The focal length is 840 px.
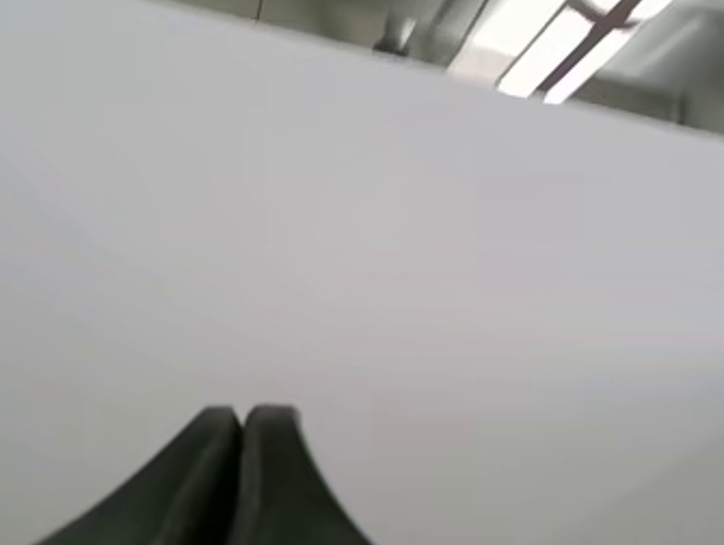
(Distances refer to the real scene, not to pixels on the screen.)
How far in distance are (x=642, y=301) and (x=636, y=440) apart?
0.093 m

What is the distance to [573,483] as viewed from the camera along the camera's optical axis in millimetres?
544

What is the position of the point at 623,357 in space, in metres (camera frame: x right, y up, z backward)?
(0.175, -0.057, -0.569)

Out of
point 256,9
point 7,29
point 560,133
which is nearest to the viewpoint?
point 7,29

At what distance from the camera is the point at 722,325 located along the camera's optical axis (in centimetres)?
59.1

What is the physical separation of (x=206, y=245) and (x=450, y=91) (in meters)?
0.200

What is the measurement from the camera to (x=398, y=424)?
1.730 feet

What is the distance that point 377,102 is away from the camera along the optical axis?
56.4 centimetres

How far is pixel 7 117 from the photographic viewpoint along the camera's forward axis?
20.06 inches

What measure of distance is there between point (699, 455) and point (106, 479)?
37.8 centimetres

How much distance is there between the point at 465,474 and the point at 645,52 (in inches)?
98.25

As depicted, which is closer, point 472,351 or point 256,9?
point 472,351

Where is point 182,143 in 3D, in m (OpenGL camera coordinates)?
(-0.115, 0.082, -0.529)

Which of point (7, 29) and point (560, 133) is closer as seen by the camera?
point (7, 29)

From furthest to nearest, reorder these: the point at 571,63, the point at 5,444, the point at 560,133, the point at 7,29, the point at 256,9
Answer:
the point at 256,9, the point at 571,63, the point at 560,133, the point at 7,29, the point at 5,444

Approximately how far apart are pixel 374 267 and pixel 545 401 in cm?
14.1

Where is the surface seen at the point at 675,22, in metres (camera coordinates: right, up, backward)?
(0.952, 0.760, -2.515)

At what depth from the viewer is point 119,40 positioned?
53.3 cm

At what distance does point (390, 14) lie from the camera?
278.8cm

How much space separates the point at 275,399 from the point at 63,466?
12.7 centimetres

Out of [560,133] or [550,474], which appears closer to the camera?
[550,474]

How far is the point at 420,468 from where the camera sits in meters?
0.525

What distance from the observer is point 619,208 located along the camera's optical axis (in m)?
0.591
